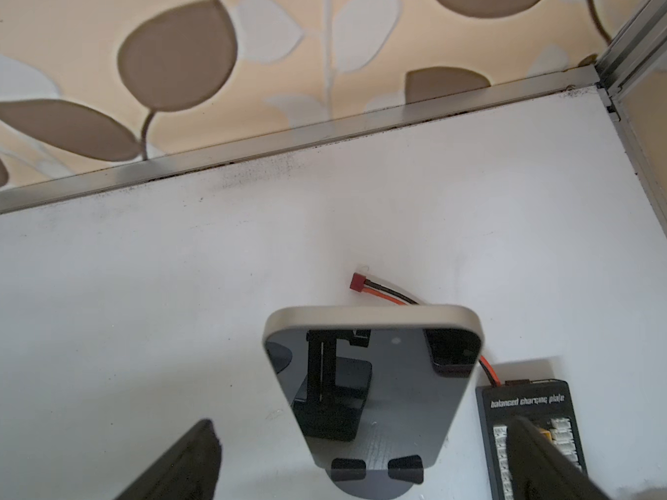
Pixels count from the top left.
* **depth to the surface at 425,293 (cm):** 28
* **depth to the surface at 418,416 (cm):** 14
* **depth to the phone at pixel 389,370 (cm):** 11
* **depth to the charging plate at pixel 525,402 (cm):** 24
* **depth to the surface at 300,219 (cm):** 31
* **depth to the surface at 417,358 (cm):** 11
